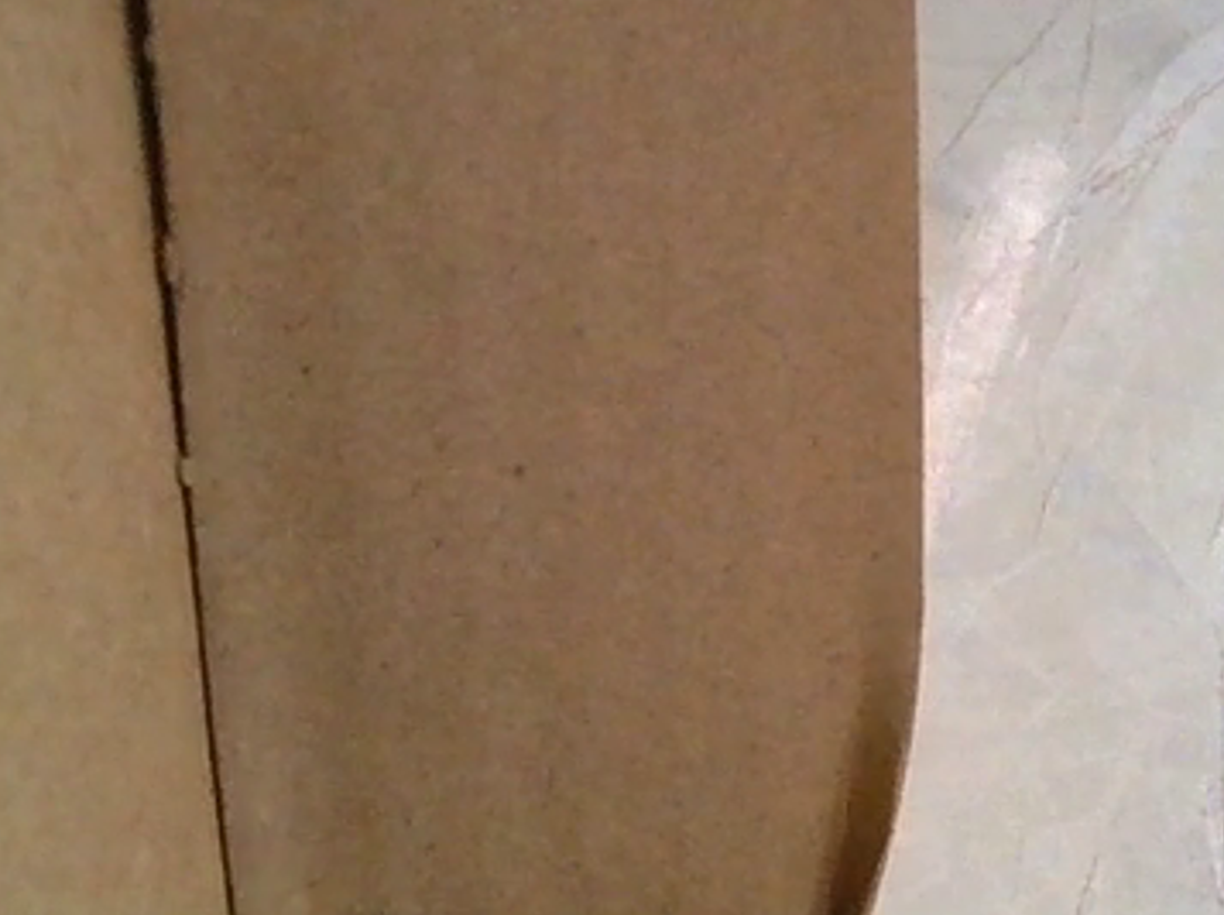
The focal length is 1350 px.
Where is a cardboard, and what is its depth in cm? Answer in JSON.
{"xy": [536, 8], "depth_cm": 6.8}
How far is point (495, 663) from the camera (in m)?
0.073
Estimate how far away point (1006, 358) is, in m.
0.259
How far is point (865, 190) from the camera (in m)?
0.074
